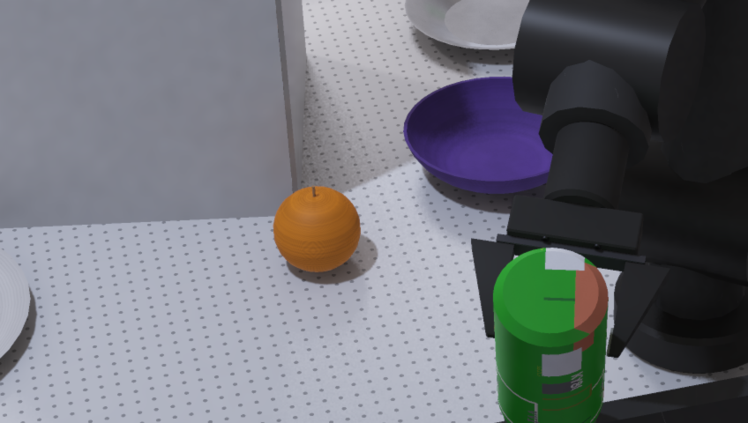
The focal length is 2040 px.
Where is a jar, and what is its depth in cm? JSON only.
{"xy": [550, 337], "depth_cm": 121.4}
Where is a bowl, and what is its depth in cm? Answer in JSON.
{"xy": [478, 137], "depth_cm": 184.8}
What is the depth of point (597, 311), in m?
1.222
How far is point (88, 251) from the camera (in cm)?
174.7
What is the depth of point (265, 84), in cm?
169.4
